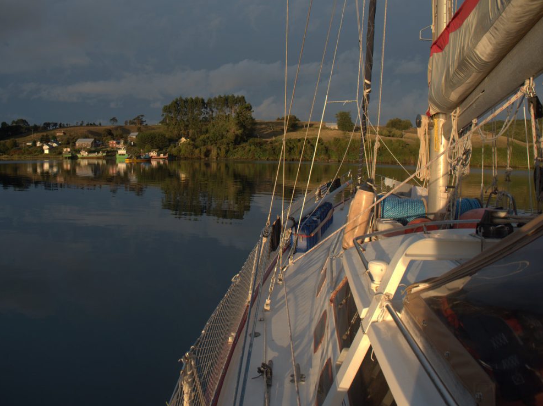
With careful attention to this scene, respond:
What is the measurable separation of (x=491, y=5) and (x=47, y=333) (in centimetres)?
642

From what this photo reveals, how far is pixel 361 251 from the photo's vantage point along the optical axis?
9.53 feet

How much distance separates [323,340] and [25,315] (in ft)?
17.7

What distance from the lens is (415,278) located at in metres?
2.48

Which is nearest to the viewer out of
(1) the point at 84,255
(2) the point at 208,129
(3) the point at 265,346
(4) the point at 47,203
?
(3) the point at 265,346

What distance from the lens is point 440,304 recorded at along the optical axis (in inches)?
64.1

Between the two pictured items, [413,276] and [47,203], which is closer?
[413,276]

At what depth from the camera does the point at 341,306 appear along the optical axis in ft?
9.97

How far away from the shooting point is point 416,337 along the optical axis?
64.9 inches

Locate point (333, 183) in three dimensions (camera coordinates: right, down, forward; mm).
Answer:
(1659, -531, 10981)

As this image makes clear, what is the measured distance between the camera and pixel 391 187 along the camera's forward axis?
486 inches

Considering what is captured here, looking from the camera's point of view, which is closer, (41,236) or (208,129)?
(41,236)

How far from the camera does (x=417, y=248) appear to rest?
1862mm

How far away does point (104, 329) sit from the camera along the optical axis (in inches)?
236

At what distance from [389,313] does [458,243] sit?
1.57 ft

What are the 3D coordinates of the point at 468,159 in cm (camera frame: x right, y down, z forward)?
(238, -53, 497)

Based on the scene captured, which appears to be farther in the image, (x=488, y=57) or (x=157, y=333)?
(x=157, y=333)

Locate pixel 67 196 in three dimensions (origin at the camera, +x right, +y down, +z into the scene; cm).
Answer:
(-1029, -31, 2073)

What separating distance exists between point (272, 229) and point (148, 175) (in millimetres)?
30195

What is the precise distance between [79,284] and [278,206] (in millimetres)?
11760

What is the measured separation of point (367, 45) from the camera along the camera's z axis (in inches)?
351

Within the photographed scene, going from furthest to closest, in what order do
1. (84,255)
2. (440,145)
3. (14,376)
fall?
(84,255) > (440,145) > (14,376)

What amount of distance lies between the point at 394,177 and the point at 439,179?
24.7 metres
